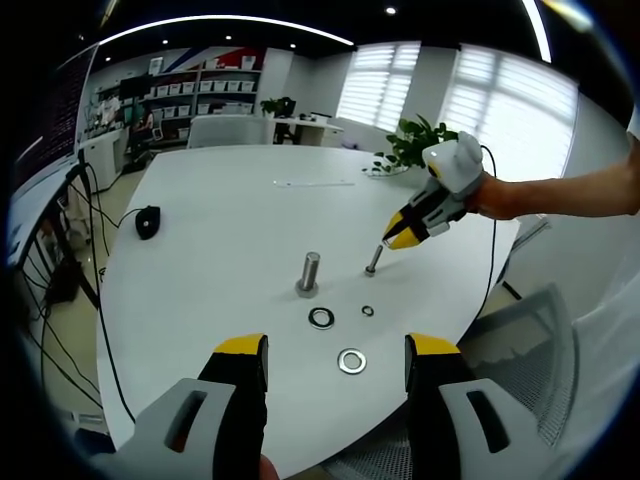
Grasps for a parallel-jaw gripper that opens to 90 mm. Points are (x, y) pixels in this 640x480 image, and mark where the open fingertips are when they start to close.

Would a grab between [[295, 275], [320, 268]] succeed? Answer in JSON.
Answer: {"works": true}

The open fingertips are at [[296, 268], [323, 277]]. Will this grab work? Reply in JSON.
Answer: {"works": true}

